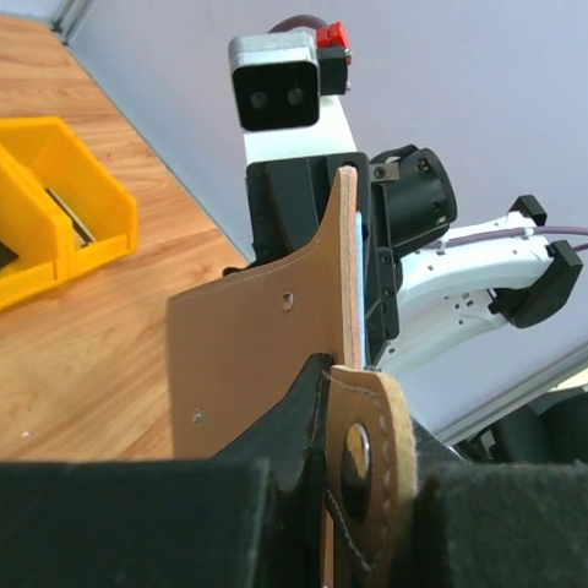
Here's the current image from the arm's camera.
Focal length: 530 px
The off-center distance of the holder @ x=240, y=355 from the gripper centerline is 39 mm left.
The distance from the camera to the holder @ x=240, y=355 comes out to 187 mm.
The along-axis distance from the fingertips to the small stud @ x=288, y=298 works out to 27 mm.
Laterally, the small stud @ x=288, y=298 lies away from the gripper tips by 20 mm left.
